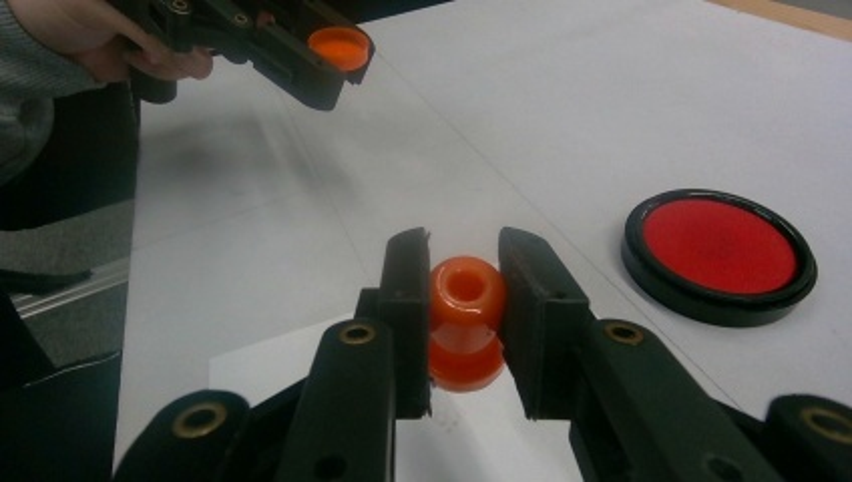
**Question:** Edge to edge, how wide is the small orange cap located at x=338, y=45?
**Answer:** 25 mm

**Question:** For this image, determine the depth of the small orange bottle located at x=465, y=284.
[a] 149 mm
[b] 85 mm
[c] 260 mm
[d] 48 mm
**Answer:** b

**Question:** Between the small orange cap located at x=338, y=45 and the small orange bottle located at x=465, y=284, what's the distance?
[a] 17 mm
[b] 36 mm
[c] 74 mm
[d] 156 mm
**Answer:** d

